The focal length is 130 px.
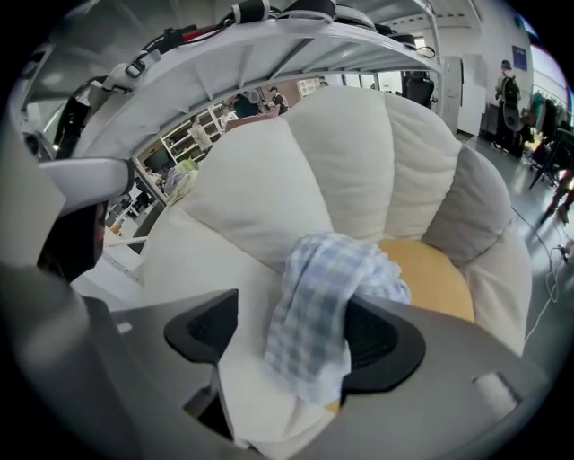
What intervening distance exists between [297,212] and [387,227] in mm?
238

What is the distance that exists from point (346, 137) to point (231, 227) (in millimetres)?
259

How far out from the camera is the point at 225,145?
20.7cm

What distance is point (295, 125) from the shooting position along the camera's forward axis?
22.0cm

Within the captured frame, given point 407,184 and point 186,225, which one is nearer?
point 186,225

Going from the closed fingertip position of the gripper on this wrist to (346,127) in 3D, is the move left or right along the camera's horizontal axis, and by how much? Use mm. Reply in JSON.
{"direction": "right", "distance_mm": 114}

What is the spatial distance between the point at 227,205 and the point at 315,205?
150 mm

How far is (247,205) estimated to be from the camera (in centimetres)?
20.7

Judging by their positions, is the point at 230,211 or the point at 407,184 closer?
the point at 230,211

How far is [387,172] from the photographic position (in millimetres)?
232

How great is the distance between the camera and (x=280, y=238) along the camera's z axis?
220mm

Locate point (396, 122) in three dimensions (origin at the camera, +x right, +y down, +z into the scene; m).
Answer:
(0.239, -0.233, 0.207)

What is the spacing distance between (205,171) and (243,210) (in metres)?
0.102

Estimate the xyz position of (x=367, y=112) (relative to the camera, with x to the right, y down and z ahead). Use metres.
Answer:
(0.159, -0.234, 0.203)

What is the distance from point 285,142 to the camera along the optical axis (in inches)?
8.74

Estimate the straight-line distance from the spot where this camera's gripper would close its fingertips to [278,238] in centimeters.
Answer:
11.9

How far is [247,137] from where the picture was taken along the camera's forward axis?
0.212m

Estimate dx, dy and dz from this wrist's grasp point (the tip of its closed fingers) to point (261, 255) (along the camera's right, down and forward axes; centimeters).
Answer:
(-4.0, -0.6, 11.5)

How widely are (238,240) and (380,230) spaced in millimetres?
316

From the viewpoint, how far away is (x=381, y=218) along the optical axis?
277mm

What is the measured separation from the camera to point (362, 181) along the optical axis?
23.6 centimetres

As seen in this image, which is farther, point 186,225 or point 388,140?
point 388,140

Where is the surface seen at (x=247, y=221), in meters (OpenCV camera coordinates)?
(-0.065, -0.010, 0.209)

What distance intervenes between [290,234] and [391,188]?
0.241 meters
